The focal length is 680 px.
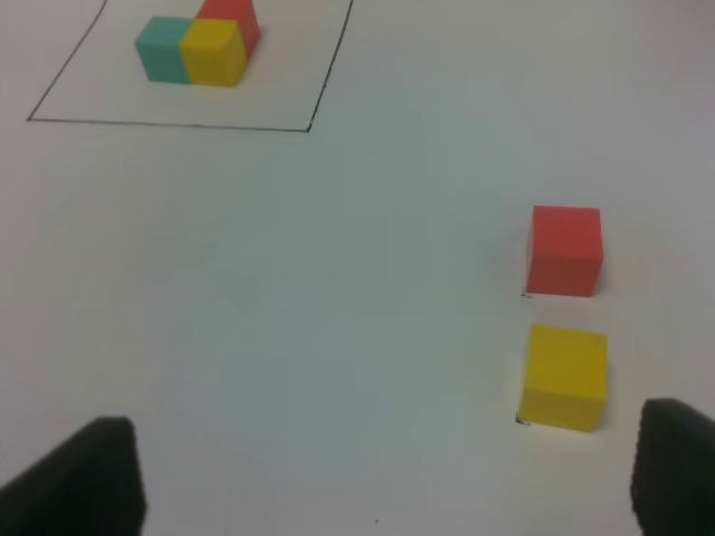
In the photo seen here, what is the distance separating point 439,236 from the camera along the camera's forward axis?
0.473 meters

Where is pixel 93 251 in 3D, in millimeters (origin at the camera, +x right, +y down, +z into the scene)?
(-191, -12, 490)

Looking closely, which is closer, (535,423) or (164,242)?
(535,423)

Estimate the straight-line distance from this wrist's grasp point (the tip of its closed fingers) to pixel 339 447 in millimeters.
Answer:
270

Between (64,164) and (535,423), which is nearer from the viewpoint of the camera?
(535,423)

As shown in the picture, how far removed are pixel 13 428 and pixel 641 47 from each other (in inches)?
21.97

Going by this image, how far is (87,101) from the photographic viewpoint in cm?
60.6

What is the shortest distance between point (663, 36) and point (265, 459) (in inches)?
19.29

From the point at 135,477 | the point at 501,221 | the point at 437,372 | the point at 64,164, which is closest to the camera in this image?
the point at 135,477

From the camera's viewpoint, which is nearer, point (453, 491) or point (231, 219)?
point (453, 491)

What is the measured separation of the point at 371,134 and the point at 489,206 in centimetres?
12.0

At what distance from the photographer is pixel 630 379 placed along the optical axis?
1.289 ft

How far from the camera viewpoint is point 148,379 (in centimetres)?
41.9

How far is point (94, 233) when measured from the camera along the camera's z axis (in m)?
0.501

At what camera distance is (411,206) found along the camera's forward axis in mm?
493

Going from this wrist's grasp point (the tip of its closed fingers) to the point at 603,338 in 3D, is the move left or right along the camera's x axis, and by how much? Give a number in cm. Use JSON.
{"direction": "right", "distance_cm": 12.8}

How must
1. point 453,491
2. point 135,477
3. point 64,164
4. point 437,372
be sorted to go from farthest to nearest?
point 64,164
point 437,372
point 453,491
point 135,477

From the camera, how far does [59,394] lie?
41.7 centimetres

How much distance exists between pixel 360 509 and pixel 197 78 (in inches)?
15.92

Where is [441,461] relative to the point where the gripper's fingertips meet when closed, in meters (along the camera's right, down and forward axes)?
(0.042, 0.075, 0.250)

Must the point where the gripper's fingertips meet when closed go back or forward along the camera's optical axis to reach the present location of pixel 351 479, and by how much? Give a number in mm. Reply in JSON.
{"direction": "forward", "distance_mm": 248}

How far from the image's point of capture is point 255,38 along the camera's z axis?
63.3 centimetres

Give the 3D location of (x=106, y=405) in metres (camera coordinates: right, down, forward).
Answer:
(-0.151, 0.082, 0.409)

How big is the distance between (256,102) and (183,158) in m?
0.084

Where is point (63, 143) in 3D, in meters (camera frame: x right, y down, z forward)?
(-0.246, -0.104, 0.570)

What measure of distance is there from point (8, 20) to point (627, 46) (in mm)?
604

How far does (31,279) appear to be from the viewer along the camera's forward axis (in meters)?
0.478
